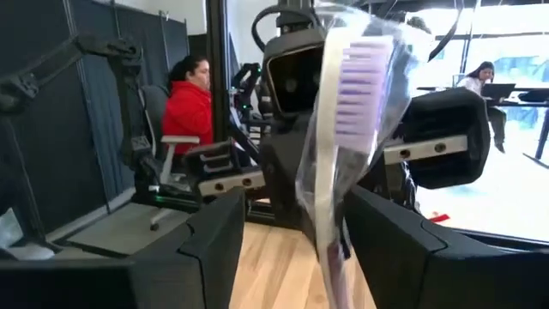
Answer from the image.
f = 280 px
[INFO] camera range to the point at (x=111, y=181) (meters): 2.52
[INFO] the point at (x=301, y=256) depth from viewpoint (meters): 0.52
[INFO] the point at (x=112, y=225) z-depth (meters): 2.21
[INFO] the point at (x=16, y=39) distance from lens (meters): 1.77
[INFO] sensor-to-point at (x=24, y=38) distance (meters): 1.81
